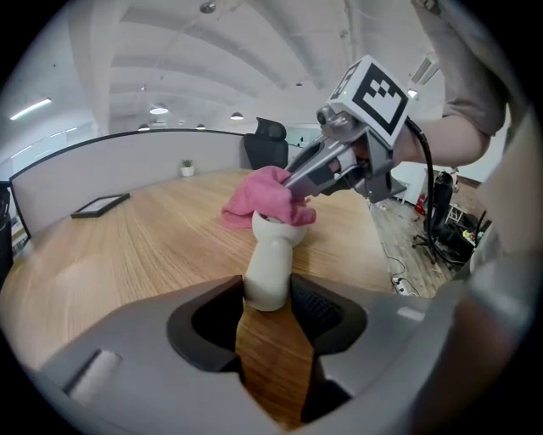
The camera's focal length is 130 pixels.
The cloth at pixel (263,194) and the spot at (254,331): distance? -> ~13.6 cm
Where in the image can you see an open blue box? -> I'd need a view that shows the open blue box, and this one doesn't.
